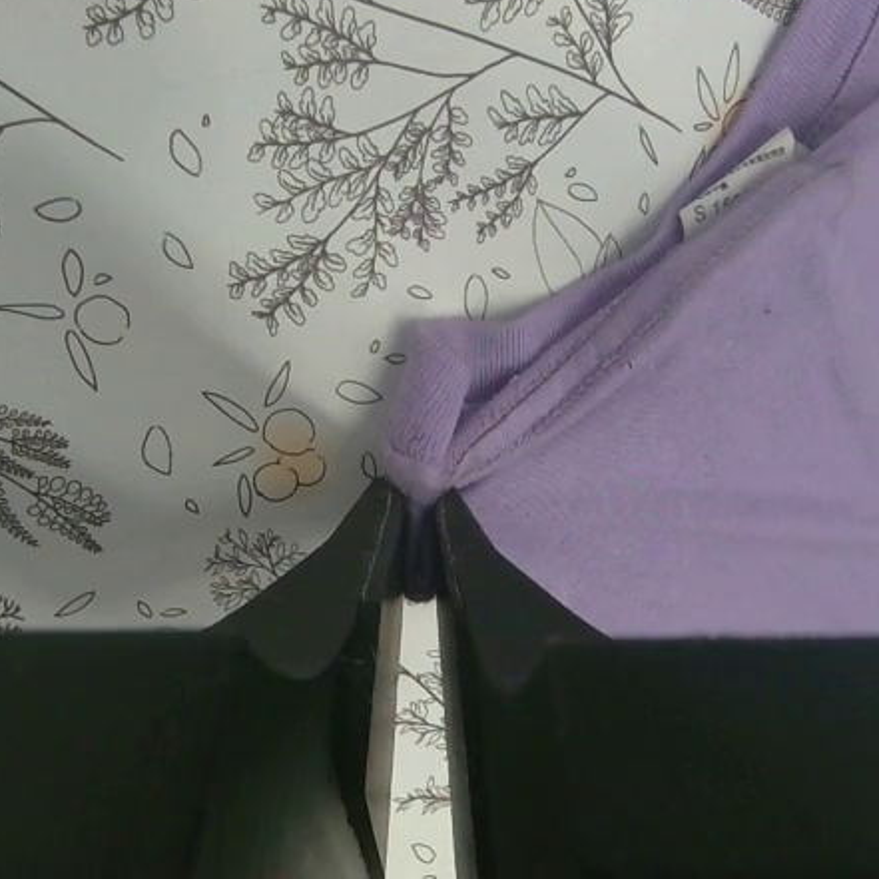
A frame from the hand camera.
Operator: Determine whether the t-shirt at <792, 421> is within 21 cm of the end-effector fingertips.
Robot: Yep
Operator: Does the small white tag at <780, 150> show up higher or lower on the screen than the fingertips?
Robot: Higher
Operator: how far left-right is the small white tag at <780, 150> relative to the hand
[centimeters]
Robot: 7 cm to the right
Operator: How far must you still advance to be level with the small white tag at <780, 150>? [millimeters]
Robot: Roughly 54 mm
